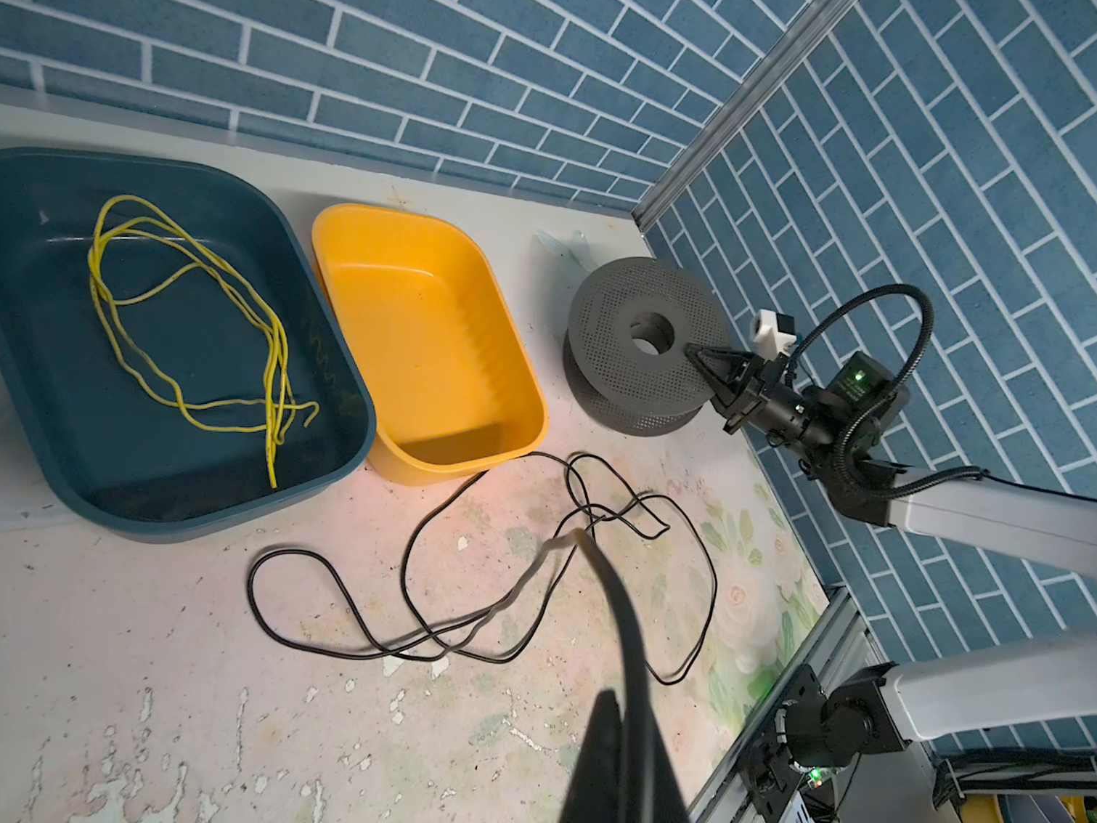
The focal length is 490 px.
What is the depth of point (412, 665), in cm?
37.4
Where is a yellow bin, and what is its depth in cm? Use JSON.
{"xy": [430, 334], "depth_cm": 50.3}
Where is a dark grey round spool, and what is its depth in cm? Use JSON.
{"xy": [639, 301], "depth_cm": 60.1}
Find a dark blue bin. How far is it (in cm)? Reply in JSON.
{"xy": [165, 482], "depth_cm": 32.1}
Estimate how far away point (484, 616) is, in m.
0.42
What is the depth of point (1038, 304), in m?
0.61
